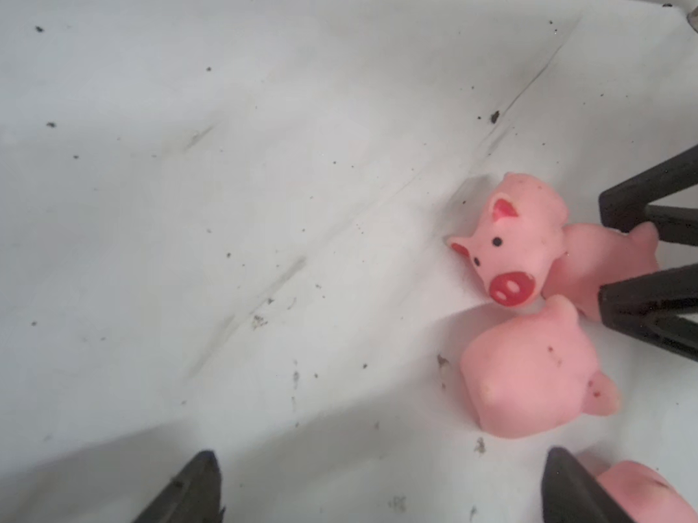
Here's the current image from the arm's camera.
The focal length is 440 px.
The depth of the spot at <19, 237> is 12.0 centimetres.
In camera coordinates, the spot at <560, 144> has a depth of 20.1 centimetres.
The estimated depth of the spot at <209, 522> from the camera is 9.5 centimetres.
